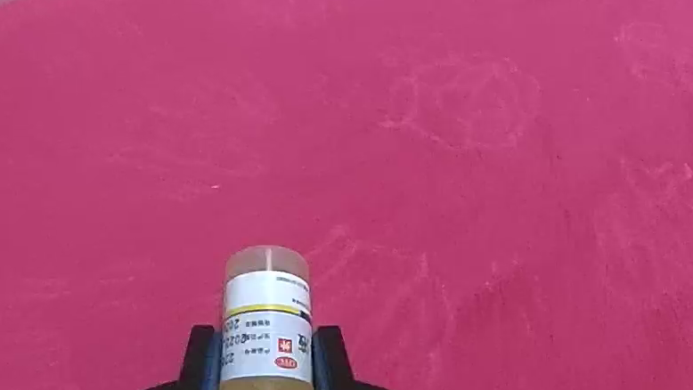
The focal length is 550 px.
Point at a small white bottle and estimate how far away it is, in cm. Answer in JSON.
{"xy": [267, 385], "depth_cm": 10.3}
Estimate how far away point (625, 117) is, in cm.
17.6
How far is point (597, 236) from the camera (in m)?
0.145
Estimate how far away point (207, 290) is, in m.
0.158
